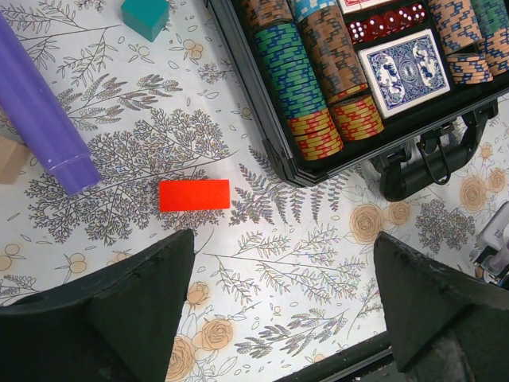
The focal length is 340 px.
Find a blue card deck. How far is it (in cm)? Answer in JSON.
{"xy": [402, 65], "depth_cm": 32.6}
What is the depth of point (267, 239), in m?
0.307
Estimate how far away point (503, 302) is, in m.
0.072
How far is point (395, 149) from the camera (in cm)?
30.8
